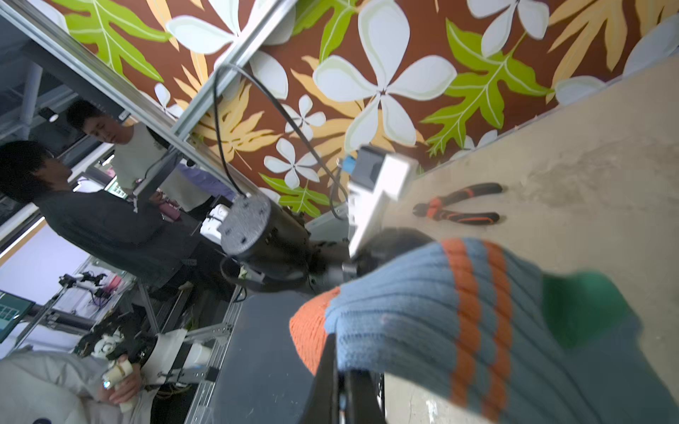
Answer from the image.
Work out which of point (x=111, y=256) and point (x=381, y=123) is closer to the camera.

point (x=381, y=123)

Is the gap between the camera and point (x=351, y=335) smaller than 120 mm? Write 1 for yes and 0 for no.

1

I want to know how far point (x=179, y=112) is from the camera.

approx. 526 mm

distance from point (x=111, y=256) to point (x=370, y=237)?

approx. 1531 mm

